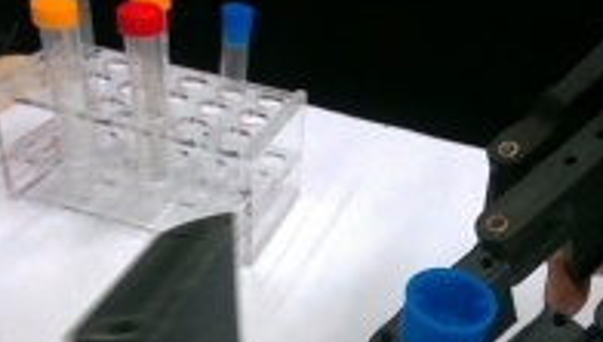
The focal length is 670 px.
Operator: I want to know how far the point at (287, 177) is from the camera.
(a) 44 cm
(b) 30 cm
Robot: (a)
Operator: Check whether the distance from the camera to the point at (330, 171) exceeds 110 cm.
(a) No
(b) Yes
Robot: (a)
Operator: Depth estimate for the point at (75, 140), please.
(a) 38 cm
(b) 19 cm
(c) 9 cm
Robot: (a)
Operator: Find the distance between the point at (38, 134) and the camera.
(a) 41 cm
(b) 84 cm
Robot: (a)
